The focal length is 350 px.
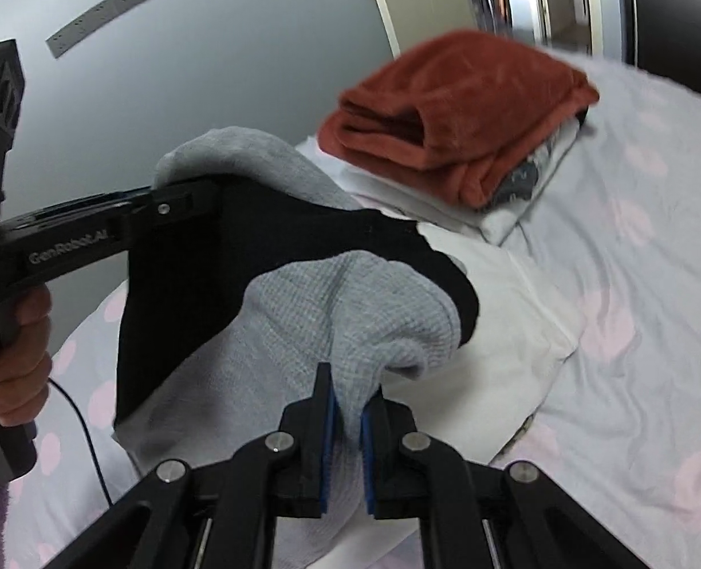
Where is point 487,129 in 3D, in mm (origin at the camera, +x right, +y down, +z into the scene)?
(127, -144, 289)

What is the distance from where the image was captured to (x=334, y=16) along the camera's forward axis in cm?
104.1

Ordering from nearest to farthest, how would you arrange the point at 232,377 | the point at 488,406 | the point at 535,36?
the point at 232,377 → the point at 488,406 → the point at 535,36

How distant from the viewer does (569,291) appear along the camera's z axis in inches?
10.29

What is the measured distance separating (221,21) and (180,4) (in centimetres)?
15.7

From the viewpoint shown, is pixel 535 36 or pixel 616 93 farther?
pixel 535 36

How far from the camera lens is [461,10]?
1198 mm

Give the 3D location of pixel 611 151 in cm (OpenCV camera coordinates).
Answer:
(34.7, -17.6, 35.2)

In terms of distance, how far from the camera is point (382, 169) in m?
0.37

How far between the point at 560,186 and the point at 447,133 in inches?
6.44

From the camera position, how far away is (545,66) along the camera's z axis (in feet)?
0.99

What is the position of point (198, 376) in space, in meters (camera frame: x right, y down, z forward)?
(-0.081, 0.049, 0.173)

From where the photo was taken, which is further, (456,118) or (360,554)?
(456,118)

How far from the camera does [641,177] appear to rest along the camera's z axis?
0.31m

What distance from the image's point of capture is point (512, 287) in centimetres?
25.1

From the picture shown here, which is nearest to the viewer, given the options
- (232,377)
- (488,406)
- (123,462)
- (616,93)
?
(232,377)

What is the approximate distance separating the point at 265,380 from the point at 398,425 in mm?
85

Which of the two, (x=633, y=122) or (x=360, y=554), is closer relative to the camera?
(x=360, y=554)

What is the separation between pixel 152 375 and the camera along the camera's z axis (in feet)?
0.56

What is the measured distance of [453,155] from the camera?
0.30 m

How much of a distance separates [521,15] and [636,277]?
2.51 m

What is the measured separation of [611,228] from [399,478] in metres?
0.34

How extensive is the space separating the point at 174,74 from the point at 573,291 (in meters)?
1.16
